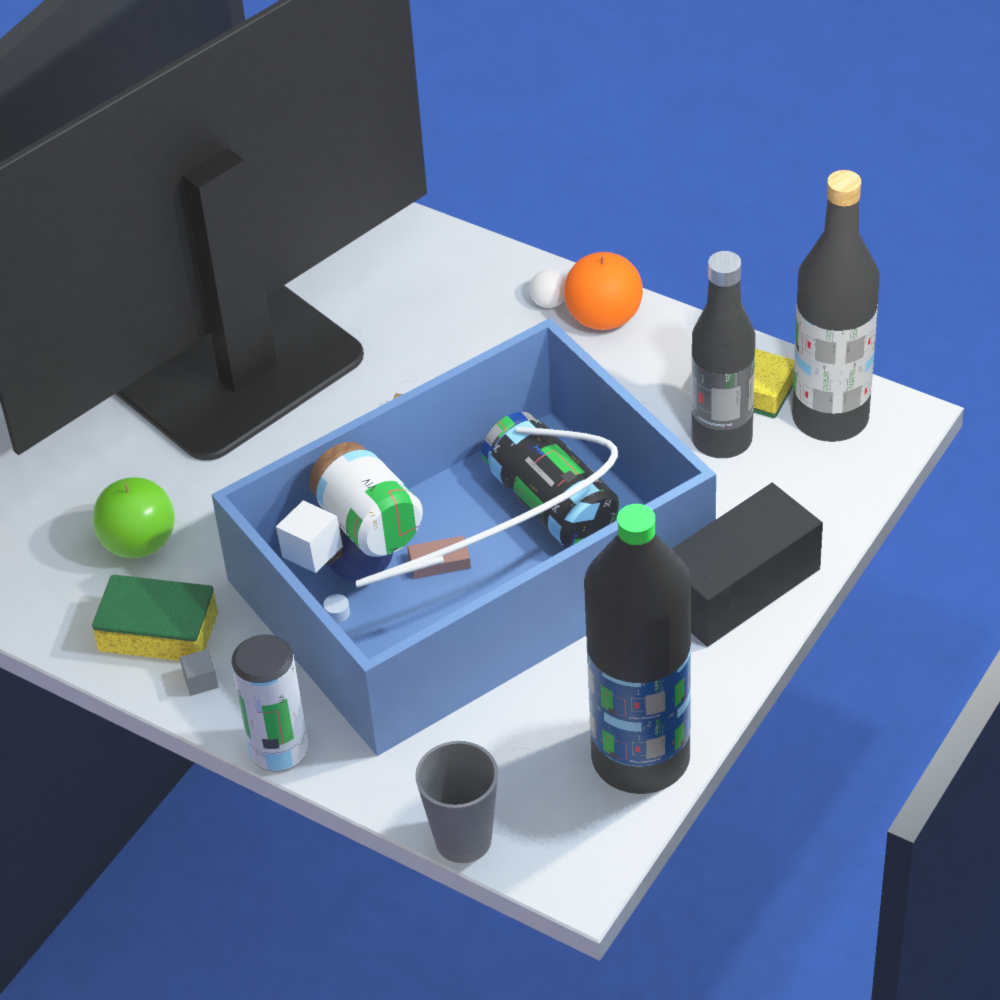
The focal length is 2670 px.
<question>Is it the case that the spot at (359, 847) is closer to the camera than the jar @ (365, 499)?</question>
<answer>No.</answer>
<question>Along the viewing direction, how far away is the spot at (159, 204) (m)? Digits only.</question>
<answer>2.49</answer>
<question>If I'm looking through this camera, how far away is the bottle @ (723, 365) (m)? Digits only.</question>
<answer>2.50</answer>
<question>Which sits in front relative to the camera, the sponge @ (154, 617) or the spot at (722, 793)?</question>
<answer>sponge @ (154, 617)</answer>
